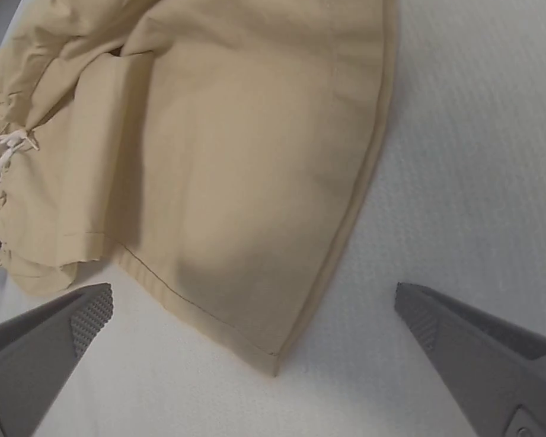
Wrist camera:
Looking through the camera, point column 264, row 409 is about 10.8 cm away.
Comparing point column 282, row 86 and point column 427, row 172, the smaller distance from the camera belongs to point column 427, row 172.
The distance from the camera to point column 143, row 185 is 15.3 cm.
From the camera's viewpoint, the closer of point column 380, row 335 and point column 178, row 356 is point column 380, row 335.
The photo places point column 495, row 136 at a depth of 7.7 cm.
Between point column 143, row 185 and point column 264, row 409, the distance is 11.6 cm.
